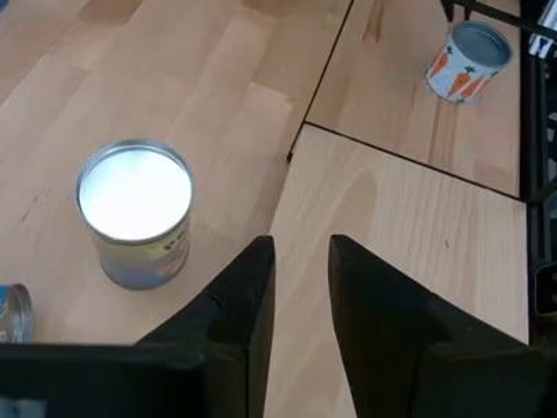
Along its own axes, the gripper should go toward the carrot-labelled can at column 472, row 60 by 197mm right and 12mm up.
Measured from the fingertips, the shiny silver-topped can at column 135, row 184 is 174mm away.
Ignoring sideways offset, the carrot-labelled can at column 472, row 60 is ahead of the fingertips along the approach axis by 348mm.
